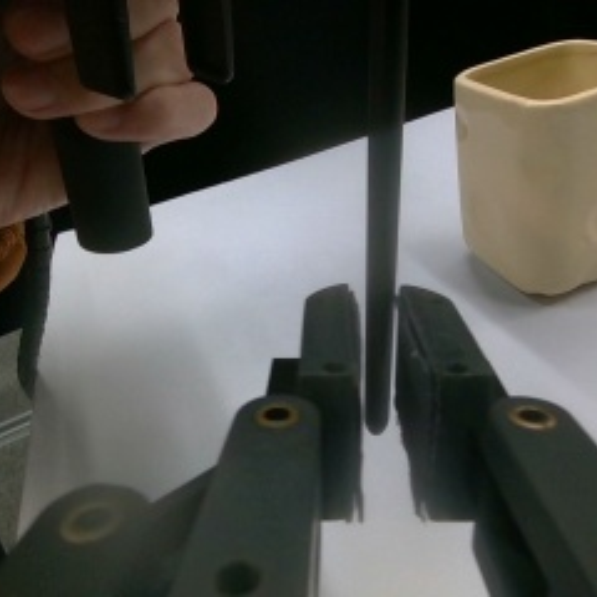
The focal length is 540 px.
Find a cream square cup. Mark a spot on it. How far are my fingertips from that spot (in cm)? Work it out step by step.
Where the fingertips would meet: pixel (370, 328), depth ~ 11.2 cm
Cream square cup: pixel (563, 118), depth ~ 23.0 cm
Forward = object depth - fingertip depth = 23.0 - 11.2 = 11.8 cm
Right of the fingertips ~ 9.2 cm
Down from the fingertips ~ -8.3 cm
Distance = sqrt(forward**2 + right**2 + down**2) = sqrt(11.8**2 + 9.2**2 + (-8.3)**2) = 17.1 cm
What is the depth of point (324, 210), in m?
0.434
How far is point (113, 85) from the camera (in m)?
0.111
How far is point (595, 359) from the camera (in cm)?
25.2
